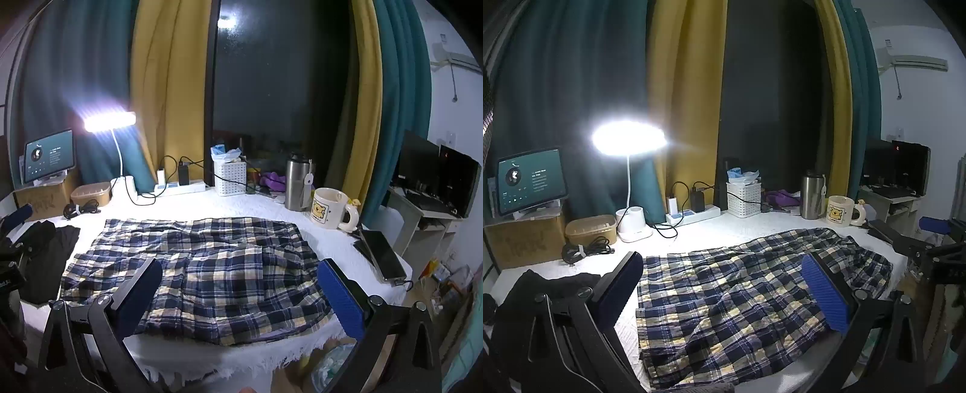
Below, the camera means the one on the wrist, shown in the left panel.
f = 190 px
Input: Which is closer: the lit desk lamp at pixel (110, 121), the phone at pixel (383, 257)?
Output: The phone is nearer the lens.
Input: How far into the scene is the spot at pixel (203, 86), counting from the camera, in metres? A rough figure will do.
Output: The camera is 0.51 metres from the spot at pixel (203, 86).
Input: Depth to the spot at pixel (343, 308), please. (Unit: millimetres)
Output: 71 millimetres.
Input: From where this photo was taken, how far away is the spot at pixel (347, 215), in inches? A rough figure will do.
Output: Its depth is about 17 inches.
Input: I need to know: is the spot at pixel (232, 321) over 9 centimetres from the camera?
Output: Yes
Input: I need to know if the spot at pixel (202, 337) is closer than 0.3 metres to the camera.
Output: Yes
